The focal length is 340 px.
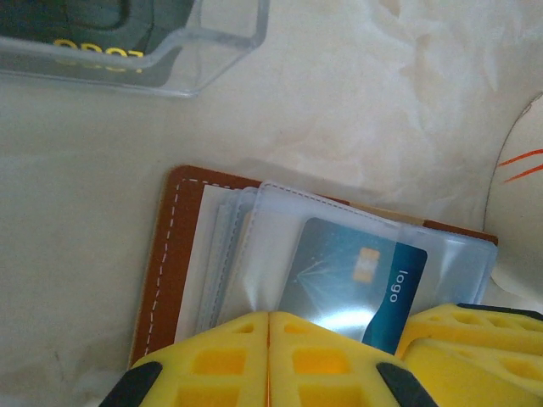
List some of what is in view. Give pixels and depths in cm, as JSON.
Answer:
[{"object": "card holder", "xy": [161, 271], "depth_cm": 7.9}]

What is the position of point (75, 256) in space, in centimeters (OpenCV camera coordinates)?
(-4.3, 1.1, 7.4)

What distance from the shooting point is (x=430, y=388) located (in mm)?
100

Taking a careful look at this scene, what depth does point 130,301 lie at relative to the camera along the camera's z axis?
0.082 m

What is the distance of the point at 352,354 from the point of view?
6.7cm

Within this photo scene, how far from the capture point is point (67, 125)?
0.068 meters

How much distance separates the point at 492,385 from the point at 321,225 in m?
0.062

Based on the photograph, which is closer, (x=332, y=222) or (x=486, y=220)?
(x=332, y=222)

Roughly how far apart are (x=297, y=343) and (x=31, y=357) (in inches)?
2.34

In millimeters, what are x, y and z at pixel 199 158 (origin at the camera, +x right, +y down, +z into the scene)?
(-17, -12, 84)

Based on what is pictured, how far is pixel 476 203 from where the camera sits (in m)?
0.156

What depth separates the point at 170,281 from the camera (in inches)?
3.16

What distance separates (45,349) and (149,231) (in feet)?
0.114

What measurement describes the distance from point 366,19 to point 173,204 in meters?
0.081

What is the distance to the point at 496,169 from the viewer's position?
0.157 meters

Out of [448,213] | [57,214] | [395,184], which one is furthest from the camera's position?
[448,213]

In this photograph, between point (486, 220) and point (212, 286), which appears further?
point (486, 220)

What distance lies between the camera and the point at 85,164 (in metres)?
0.072
